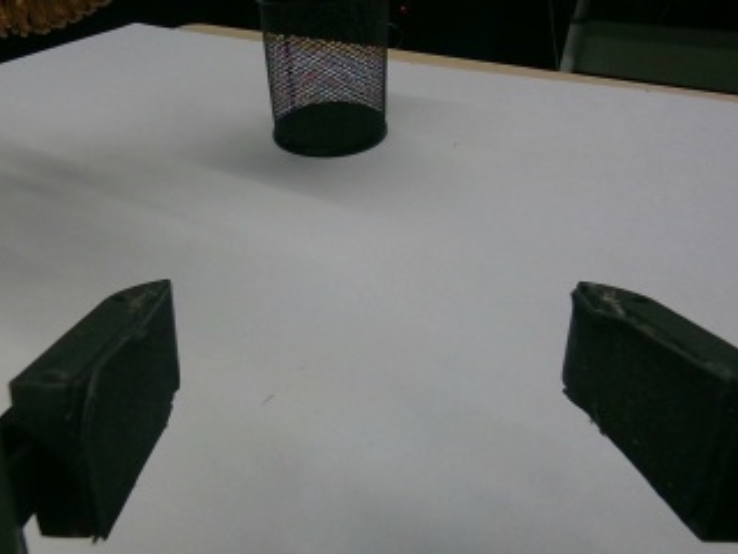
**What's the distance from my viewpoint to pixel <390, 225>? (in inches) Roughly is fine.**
11 in

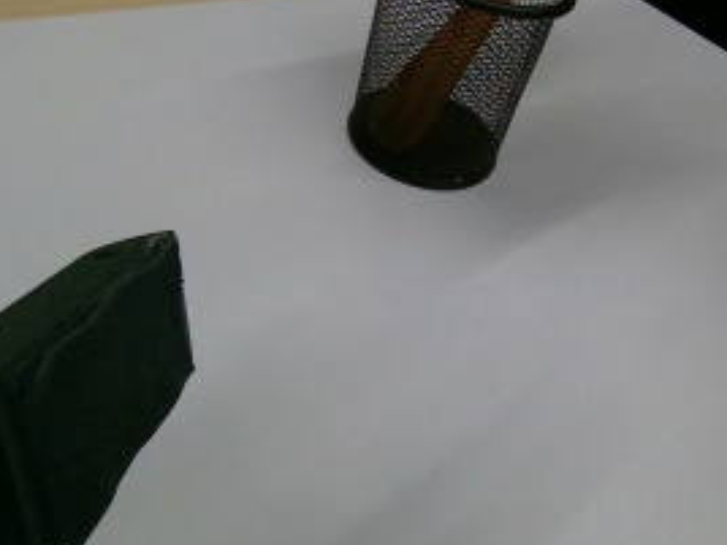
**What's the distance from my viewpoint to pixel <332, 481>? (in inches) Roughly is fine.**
7 in

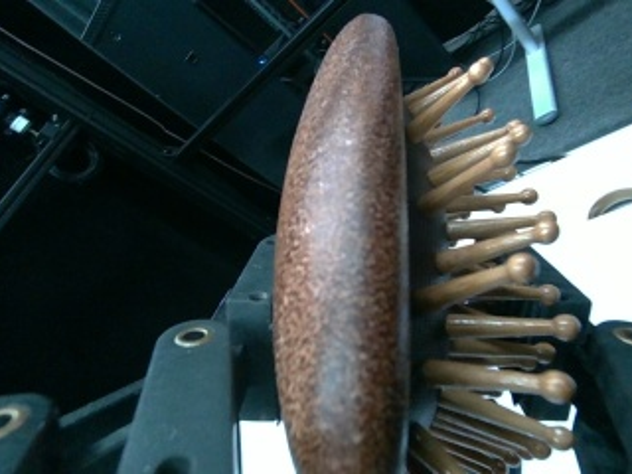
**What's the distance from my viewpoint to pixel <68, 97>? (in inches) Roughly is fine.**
50 in

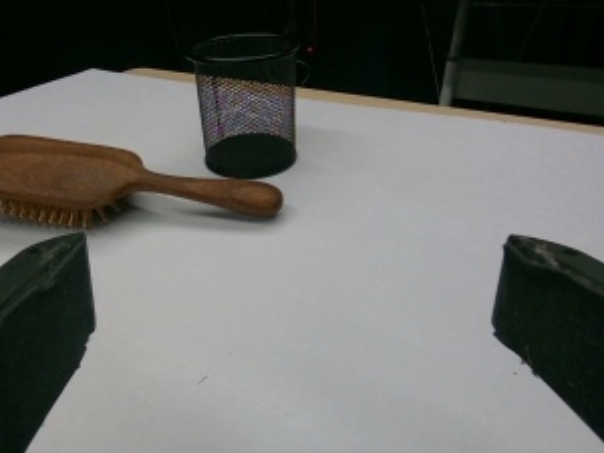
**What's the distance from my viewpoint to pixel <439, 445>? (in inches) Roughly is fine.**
7 in

